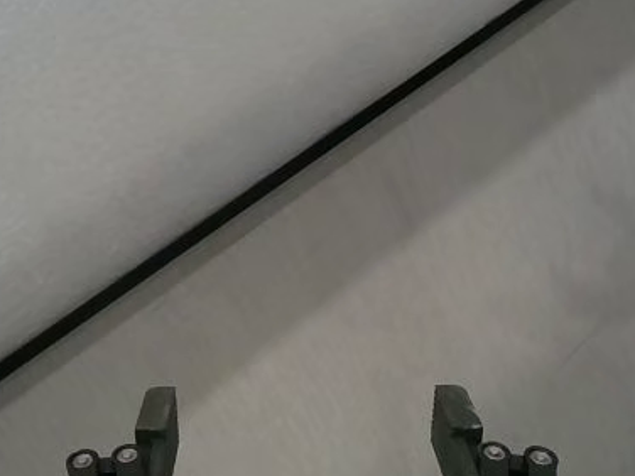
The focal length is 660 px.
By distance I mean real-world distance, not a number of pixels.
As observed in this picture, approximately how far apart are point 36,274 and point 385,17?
1.009 ft

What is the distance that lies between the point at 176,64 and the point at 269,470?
1.128 ft

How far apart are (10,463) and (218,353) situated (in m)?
0.171

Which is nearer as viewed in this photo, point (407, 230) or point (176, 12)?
point (176, 12)

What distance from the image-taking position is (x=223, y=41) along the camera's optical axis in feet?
1.447

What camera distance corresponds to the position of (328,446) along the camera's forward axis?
58.6cm

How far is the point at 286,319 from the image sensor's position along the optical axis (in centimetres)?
53.9

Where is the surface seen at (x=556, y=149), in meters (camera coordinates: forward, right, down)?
(0.613, 0.215, -0.081)

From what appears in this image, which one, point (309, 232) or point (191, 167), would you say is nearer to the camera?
point (191, 167)

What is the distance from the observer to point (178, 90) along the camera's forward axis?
1.432 ft

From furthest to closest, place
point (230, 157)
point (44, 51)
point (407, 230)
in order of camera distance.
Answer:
point (407, 230) > point (230, 157) > point (44, 51)

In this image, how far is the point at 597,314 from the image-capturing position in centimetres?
68.4

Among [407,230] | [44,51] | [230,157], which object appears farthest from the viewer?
[407,230]

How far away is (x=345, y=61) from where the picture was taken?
1.584ft

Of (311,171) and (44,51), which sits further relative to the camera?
(311,171)

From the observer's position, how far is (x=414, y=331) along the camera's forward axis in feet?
1.954

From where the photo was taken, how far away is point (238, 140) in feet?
1.520

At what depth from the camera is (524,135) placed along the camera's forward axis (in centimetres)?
59.5

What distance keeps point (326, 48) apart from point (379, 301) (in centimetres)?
21.9

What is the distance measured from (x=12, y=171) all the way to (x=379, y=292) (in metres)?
0.308

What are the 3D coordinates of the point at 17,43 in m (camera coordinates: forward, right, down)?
(0.387, -0.184, -0.120)

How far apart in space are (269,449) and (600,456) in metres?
0.369

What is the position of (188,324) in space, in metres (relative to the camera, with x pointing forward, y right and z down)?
(0.504, -0.099, 0.066)
